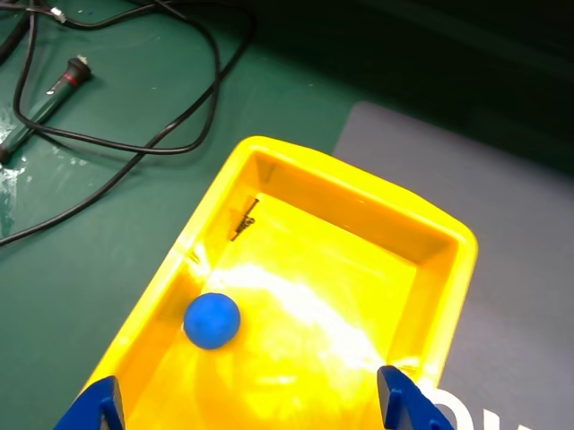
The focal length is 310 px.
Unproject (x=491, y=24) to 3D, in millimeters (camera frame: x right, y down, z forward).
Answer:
(186, -175, 277)

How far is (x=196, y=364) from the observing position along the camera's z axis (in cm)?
18.0

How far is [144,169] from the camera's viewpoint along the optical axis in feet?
0.747

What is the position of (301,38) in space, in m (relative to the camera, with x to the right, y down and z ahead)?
(0.015, -0.160, 0.276)

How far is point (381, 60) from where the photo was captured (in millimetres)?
268

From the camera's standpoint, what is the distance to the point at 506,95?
257mm

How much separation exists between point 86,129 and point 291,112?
0.517 feet

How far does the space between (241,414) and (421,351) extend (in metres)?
0.102

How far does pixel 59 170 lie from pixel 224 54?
6.27 inches

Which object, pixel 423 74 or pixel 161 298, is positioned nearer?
pixel 161 298

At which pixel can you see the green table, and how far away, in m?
(91, 270), 0.201 m

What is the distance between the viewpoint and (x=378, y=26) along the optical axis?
0.926 feet

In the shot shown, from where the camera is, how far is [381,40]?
276 mm

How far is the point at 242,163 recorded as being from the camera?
0.173m

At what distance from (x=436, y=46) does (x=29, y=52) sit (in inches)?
13.65

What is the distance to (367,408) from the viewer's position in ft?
0.572

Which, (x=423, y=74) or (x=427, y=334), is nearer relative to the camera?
(x=427, y=334)
